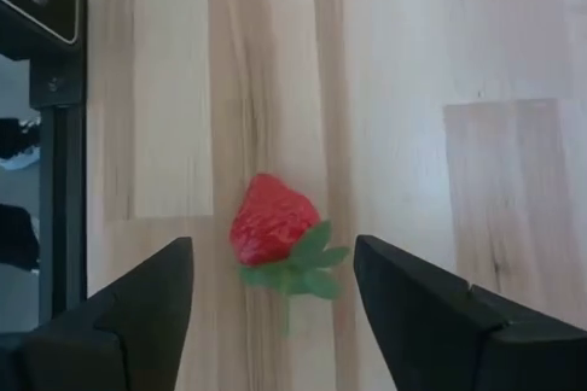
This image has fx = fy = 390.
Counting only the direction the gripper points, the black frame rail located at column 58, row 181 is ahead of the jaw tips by 0.059 meters.
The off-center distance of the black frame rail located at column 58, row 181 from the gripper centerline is 0.087 meters to the left.
